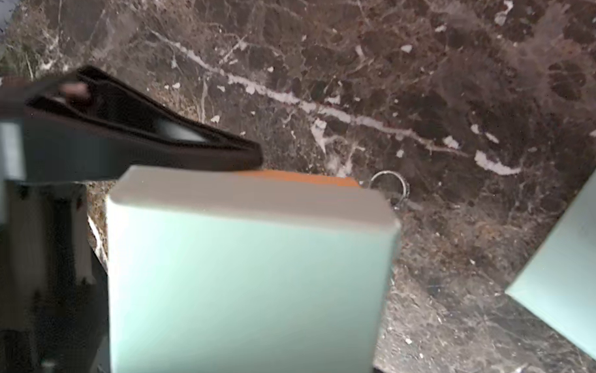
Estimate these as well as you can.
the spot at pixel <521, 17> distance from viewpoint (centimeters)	24.8
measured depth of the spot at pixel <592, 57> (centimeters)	23.4
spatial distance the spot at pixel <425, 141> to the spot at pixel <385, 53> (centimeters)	5.7
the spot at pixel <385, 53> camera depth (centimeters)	28.0
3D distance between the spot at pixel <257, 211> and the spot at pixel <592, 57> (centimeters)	22.3
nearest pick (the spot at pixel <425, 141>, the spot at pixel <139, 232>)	spot at pixel <139, 232>
